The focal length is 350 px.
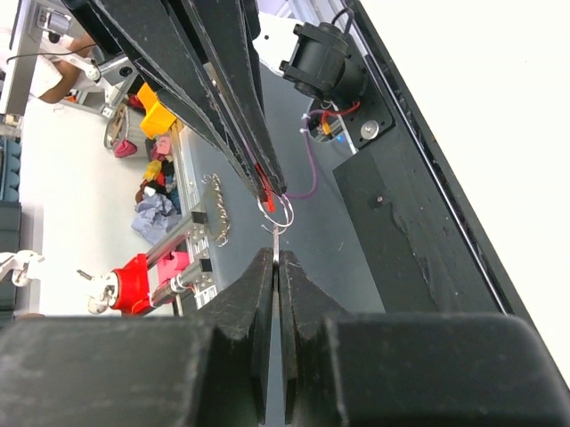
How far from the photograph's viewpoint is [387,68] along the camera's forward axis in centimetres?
52.2

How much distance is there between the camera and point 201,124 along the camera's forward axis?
159 millimetres

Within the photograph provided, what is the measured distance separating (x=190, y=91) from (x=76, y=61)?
1.352m

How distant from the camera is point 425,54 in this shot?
0.480 metres

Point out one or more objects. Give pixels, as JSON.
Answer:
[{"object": "ring", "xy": [276, 206]}, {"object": "key", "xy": [277, 234]}]

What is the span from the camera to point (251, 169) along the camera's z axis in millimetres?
135

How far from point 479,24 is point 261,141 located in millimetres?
444

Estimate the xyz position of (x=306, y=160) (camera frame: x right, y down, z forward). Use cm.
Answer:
(4.1, -9.0, 61.4)

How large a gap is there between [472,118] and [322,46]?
20.4cm

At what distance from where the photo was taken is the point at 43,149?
231.5cm

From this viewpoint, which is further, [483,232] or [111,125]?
[111,125]

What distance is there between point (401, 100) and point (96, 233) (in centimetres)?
224.7

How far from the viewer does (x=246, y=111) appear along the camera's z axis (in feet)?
0.413

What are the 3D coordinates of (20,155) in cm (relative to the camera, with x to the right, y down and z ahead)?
(-167.1, -36.4, 220.8)

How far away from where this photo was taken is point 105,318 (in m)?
0.034

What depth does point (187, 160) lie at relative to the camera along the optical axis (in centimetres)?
92.1

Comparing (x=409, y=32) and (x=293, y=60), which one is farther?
(x=409, y=32)
